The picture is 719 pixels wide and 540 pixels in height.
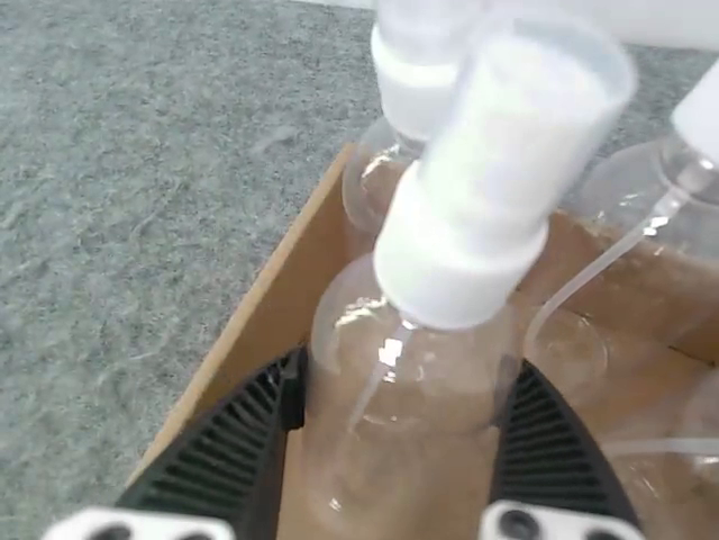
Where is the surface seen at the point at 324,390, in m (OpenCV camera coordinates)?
(-0.010, 0.027, 0.115)

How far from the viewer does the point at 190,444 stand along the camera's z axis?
0.306 feet

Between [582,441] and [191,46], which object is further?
[191,46]

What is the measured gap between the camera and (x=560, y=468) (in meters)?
0.088

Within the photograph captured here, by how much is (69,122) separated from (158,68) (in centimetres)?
5.5

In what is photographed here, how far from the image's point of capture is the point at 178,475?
0.088 meters

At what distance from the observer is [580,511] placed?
82 millimetres

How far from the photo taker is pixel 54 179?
0.792ft

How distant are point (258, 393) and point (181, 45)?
0.815 ft

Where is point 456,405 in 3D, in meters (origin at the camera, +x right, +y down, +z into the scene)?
(0.018, 0.028, 0.106)

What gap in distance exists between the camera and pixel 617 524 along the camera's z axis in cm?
7.7

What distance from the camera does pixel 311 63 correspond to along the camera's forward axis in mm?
283

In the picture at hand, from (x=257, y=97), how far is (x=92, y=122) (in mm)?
84

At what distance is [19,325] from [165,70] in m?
0.153

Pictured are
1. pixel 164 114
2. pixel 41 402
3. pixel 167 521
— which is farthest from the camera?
pixel 164 114

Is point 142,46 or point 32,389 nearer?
point 32,389

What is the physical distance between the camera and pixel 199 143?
0.823ft

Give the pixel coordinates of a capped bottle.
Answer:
(434, 326)
